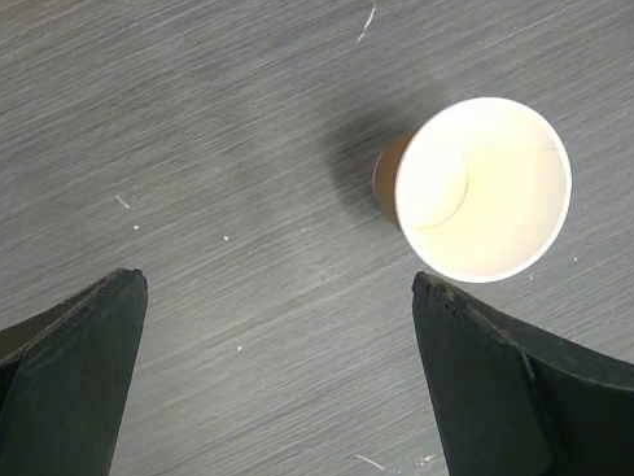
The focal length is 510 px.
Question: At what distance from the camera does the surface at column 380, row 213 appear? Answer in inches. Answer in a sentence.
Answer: The range from the camera to the surface at column 380, row 213 is 13.1 in.

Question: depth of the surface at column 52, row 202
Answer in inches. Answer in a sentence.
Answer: Measured from the camera, the surface at column 52, row 202 is 11.7 in away.

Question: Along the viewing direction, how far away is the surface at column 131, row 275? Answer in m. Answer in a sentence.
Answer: The distance between the lens and the surface at column 131, row 275 is 0.135 m.

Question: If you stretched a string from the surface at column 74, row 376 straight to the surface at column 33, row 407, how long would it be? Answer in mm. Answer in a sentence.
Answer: The real-world distance between the surface at column 74, row 376 and the surface at column 33, row 407 is approximately 16 mm.

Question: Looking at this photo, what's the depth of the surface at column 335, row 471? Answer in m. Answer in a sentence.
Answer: The surface at column 335, row 471 has a depth from the camera of 0.359 m.

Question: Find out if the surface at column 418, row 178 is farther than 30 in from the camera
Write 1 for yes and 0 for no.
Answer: 0

